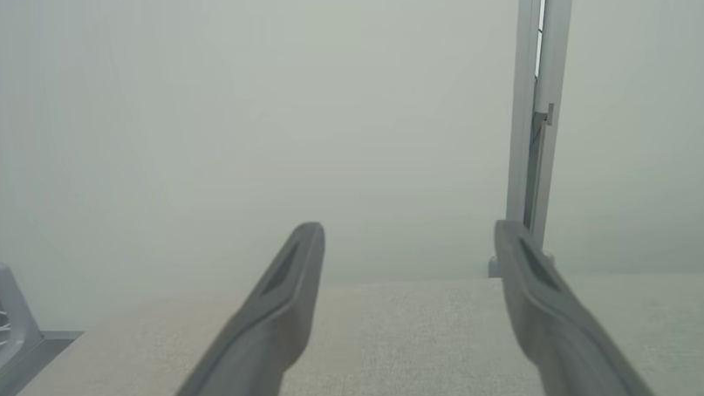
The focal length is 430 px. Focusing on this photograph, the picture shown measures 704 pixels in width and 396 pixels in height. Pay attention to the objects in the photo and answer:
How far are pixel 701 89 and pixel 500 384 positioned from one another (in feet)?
1.857

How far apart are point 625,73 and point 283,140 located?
51.8 centimetres

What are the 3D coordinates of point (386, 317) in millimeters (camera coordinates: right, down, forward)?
(32, 113, 400)

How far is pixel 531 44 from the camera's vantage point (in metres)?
0.579

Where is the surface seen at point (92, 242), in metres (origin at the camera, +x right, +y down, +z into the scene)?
(-0.439, 0.076, 0.790)

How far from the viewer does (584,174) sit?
0.633 m

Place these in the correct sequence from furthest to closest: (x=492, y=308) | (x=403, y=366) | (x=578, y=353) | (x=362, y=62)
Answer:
1. (x=362, y=62)
2. (x=492, y=308)
3. (x=403, y=366)
4. (x=578, y=353)

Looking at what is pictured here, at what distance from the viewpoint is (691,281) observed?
38.8 cm

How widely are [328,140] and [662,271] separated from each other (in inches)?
23.98

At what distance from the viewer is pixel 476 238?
689 millimetres

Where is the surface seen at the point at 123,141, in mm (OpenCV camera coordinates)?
(-346, -86, 707)

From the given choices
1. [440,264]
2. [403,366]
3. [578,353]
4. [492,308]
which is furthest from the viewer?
[440,264]

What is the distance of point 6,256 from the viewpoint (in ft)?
2.691

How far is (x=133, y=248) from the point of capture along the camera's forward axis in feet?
2.574

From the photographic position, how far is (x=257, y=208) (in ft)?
2.372

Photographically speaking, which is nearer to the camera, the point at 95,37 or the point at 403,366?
the point at 403,366

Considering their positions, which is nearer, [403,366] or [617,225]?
[403,366]

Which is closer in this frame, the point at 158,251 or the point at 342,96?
the point at 342,96

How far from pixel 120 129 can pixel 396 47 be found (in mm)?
434

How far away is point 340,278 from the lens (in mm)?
749

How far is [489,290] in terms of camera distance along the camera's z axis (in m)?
0.422

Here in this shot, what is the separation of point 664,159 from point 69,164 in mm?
935

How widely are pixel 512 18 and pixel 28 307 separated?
0.989 metres
